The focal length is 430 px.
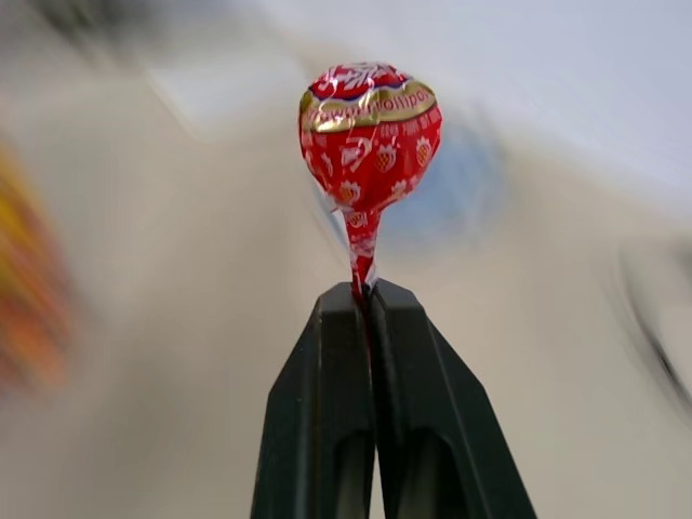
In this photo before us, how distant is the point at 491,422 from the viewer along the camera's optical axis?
61 millimetres

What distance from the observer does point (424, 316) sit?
7.8 cm

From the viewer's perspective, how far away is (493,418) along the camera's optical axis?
62 millimetres

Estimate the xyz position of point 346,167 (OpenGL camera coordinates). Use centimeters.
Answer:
(0.1, 1.8, -8.2)

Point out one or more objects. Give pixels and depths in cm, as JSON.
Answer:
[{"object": "red lollipop", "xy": [368, 129], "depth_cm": 8.0}]

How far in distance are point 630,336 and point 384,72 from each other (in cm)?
35.4

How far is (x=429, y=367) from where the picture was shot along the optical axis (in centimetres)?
6.7

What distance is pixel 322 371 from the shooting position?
0.214 ft

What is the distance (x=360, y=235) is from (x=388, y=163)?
1.6 centimetres

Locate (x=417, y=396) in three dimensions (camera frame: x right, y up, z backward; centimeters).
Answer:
(1.1, -2.0, -6.2)

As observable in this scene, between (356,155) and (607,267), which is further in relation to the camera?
(607,267)

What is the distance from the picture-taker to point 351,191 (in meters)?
0.084

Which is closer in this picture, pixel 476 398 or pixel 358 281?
pixel 476 398

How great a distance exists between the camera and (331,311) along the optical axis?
79 mm

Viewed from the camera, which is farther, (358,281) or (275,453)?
(358,281)

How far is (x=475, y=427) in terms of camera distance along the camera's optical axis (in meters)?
0.060

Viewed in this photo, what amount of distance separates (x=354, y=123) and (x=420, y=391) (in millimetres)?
49
